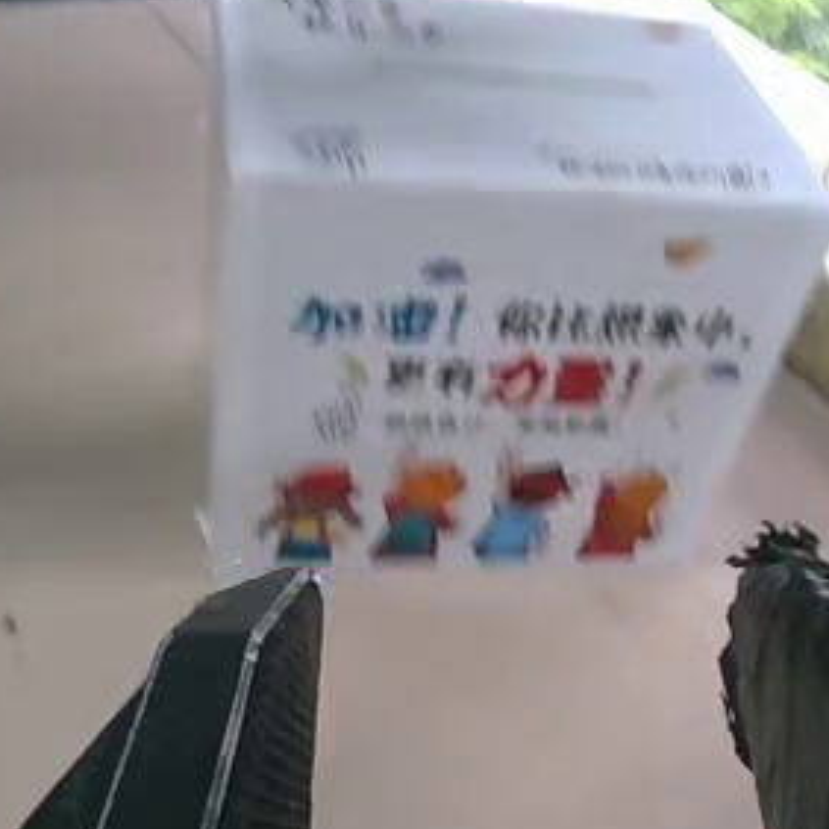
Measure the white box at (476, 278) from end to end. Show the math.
Actual size: about 17.3 cm
Edge pixels: (220, 274), (810, 284)
Size in the image = sqrt((810 - 220)^2 + (284 - 274)^2) = 590 px
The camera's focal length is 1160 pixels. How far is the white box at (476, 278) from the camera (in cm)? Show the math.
Depth = focal length * actual size / size in the image = 1160 * 17.3 / 590 = 34.0 cm
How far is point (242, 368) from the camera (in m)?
0.34
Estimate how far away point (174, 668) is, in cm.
7.6
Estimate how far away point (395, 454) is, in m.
0.36
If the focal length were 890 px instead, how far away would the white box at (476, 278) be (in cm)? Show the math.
Depth = focal length * actual size / size in the image = 890 * 17.3 / 590 = 26.1 cm
